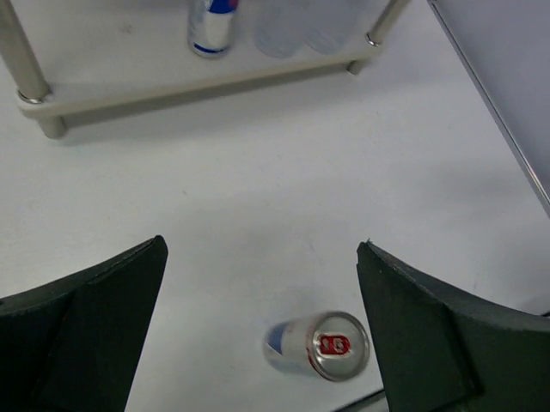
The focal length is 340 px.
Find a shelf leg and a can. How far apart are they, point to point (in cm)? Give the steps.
Shelf leg: at (18, 55), depth ≈ 27.9 cm
Can: at (325, 345), depth ≈ 25.3 cm
Difference in the image plane ≈ 34.3 cm
Depth difference = 27.9 - 25.3 = 2.6 cm
Straight-line distance = sqrt(difference in the image plane^2 + depth difference^2) = sqrt(34.3^2 + 2.6^2) = 34.4 cm
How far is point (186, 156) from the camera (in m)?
0.422
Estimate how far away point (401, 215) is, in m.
0.488
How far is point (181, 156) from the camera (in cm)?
42.0
